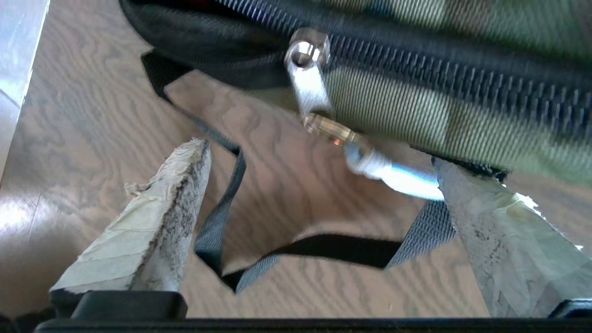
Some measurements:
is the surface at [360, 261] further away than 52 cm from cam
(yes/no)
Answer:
No
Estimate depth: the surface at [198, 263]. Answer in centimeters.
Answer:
Its depth is about 30.0 cm.
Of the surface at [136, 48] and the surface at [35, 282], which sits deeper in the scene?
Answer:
The surface at [35, 282] lies farther out.
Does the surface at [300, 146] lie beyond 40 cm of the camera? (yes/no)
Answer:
No
